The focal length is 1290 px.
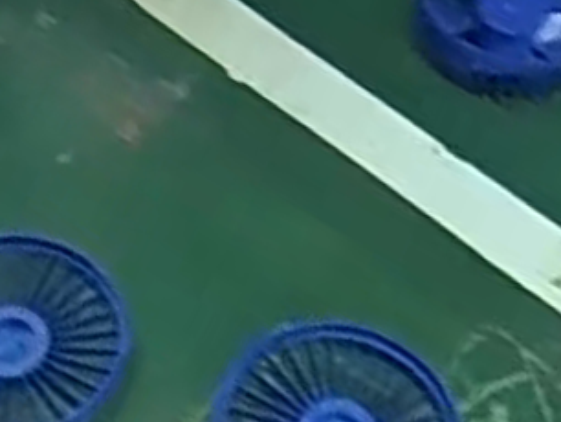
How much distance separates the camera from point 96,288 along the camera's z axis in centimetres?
48.7

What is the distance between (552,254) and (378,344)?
9.7 cm

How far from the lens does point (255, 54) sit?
0.576 metres

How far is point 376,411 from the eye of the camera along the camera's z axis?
468 millimetres

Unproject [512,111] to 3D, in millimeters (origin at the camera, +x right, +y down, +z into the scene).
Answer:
(166, -72, 936)

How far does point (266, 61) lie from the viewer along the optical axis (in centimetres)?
57.5

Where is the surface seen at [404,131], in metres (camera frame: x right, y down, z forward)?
(0.053, -0.035, 0.562)

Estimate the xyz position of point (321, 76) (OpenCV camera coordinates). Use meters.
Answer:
(0.018, -0.060, 0.573)

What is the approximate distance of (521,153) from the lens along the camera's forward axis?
956 millimetres

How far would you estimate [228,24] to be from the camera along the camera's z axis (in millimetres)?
584

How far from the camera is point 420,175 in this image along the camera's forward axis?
0.551 metres

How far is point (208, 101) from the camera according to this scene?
0.566 meters

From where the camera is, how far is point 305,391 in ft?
1.538
